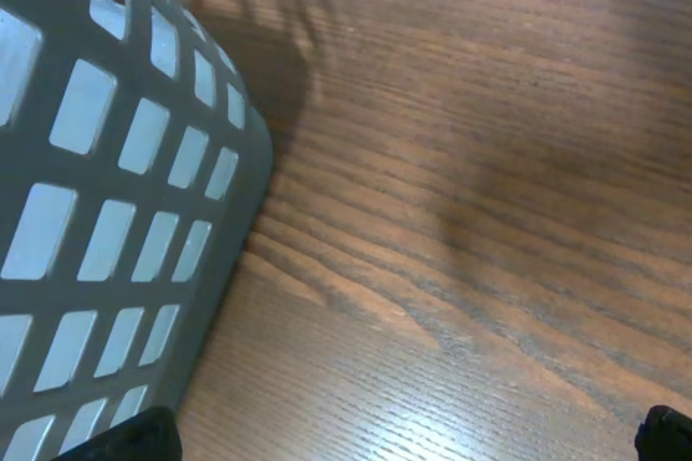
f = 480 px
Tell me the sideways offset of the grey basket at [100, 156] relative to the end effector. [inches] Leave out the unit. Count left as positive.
3
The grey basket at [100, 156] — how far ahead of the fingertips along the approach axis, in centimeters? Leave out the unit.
6
